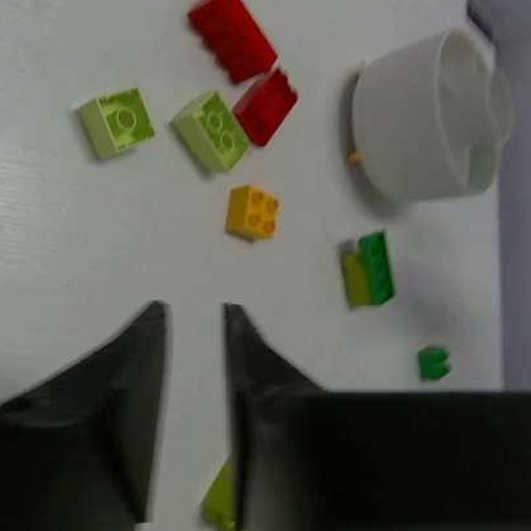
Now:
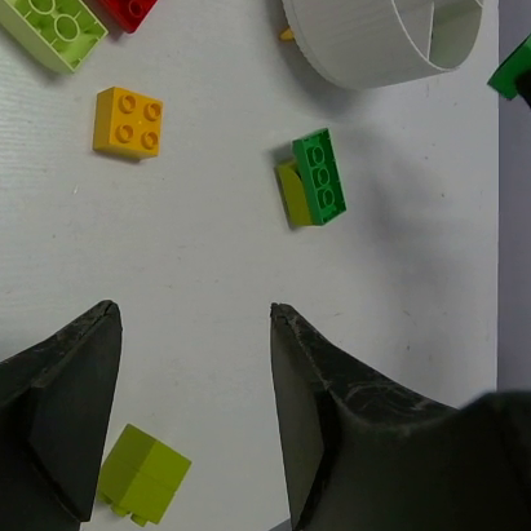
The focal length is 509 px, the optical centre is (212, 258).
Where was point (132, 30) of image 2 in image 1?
[263, 146]
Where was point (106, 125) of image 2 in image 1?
[241, 213]
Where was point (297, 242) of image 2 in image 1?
[355, 318]
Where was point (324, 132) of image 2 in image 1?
[382, 233]
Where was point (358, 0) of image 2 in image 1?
[416, 138]
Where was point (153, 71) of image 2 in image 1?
[266, 176]
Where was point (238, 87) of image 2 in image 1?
[319, 192]
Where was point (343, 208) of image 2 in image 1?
[392, 294]
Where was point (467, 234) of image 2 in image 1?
[478, 330]
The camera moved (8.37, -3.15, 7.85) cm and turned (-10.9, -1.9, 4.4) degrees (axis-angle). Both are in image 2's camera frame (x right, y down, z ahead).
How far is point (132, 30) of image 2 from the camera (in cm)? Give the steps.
Same point in image 1: (263, 146)
Lens distortion: small
Corrected for the turn = (263, 146) rotated by (10.9, 1.9, -4.4) degrees = (271, 33)
Disparity in x = 271 - 132 = 139 px
Pixels from centre = 271 - 212 = 59 px
Depth = (focal length × move right - pixels from centre × move ahead) / disparity = (509 × 8.37 - 59 × 7.85) / 139 = (4260.33 - 463.15) / 139 = 3797.18 / 139 = 27.3 cm
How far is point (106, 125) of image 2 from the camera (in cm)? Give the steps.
Same point in image 1: (241, 213)
Lens distortion: small
Corrected for the turn = (241, 213) rotated by (10.9, 1.9, -4.4) degrees = (252, 109)
Disparity in x = 252 - 106 = 146 px
Pixels from centre = 252 - 212 = 40 px
Depth = (focal length × move right - pixels from centre × move ahead) / disparity = (509 × 8.37 - 40 × 7.85) / 146 = (4260.33 - 314) / 146 = 3946.33 / 146 = 27.0 cm
